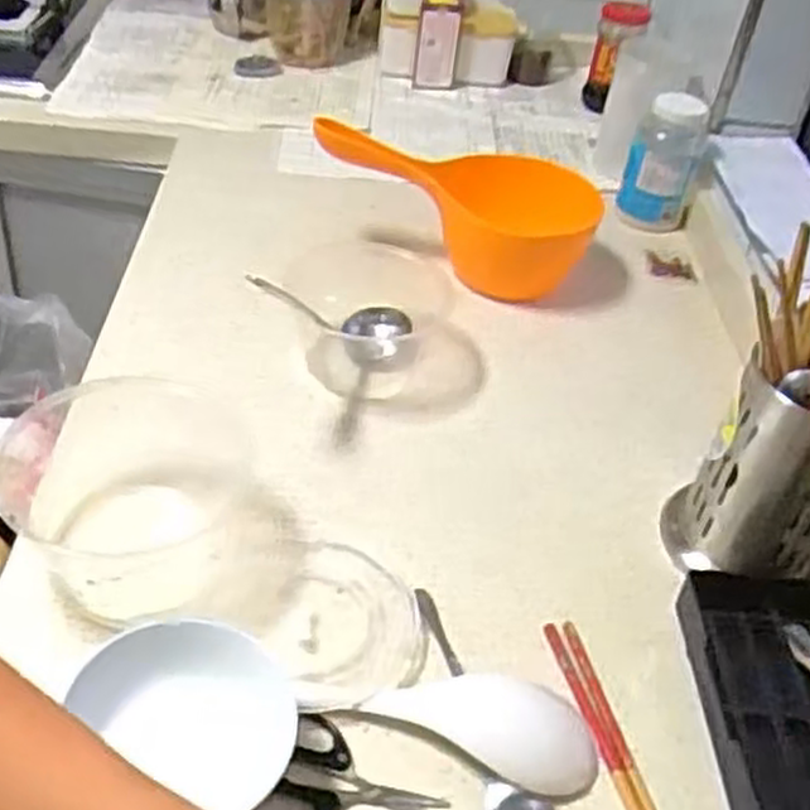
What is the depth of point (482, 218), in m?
0.89
